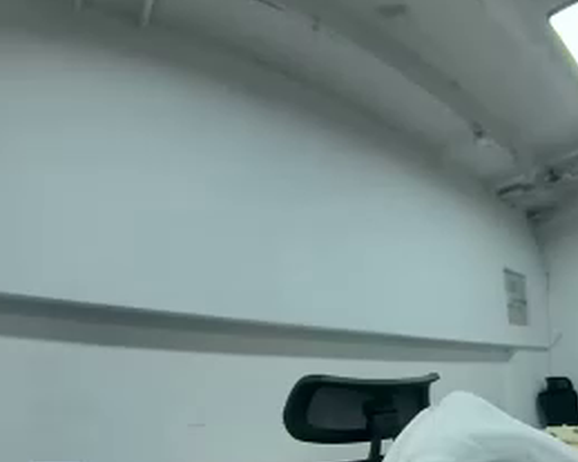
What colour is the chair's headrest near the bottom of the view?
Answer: The headrest is black.
depth from camera for the chair at pixel (355,414)
Answer: About 0.60 m.
What's the range from the camera to the spot at pixel (364,61)?
Answer: About 2.24 m.
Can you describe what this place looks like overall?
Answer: It is a plain indoor room seen from a low, tilted angle, with a long bare wall that has a ledge running along it. Pipes or fittings run along the ceiling, and a bright light shows in the upper corner. Near the bottom there is the top of a chair beside something pale and rounded.
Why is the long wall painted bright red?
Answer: It isn't red; it's a pale whitish colour.
